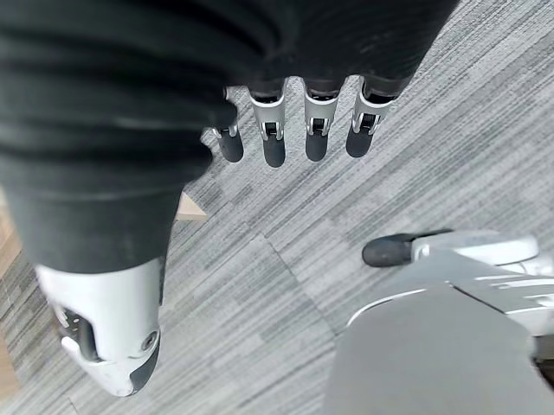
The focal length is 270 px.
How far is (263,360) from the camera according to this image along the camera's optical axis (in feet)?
2.29

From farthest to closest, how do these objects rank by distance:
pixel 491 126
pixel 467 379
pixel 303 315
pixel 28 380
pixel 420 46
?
1. pixel 28 380
2. pixel 303 315
3. pixel 491 126
4. pixel 467 379
5. pixel 420 46

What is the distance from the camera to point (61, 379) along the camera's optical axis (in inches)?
39.32

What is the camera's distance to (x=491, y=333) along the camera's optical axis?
0.437ft

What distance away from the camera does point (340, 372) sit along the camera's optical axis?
159mm

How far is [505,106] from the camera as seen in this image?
502 mm

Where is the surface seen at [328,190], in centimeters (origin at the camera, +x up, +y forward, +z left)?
(6.7, 61.9, -14.8)

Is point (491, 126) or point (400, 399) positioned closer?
point (400, 399)

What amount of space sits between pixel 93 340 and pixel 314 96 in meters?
0.13

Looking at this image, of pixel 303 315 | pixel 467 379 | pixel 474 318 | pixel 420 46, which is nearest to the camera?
pixel 420 46

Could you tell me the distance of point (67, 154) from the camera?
0.05 metres

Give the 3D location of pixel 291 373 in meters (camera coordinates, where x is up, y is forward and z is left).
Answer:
(-0.380, 0.674, -0.069)

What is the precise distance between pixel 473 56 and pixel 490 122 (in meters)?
0.13

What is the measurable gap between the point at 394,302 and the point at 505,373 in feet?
0.29

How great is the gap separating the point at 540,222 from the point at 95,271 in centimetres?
68.9

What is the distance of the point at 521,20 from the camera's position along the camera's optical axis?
0.48m

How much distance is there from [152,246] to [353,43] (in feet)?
0.23

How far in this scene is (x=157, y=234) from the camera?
0.07 m

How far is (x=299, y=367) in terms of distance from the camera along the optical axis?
2.181 feet

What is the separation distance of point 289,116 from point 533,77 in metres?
0.46

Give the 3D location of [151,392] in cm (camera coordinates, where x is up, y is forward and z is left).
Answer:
(-53.5, 84.4, 34.6)

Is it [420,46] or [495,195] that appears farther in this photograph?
[495,195]
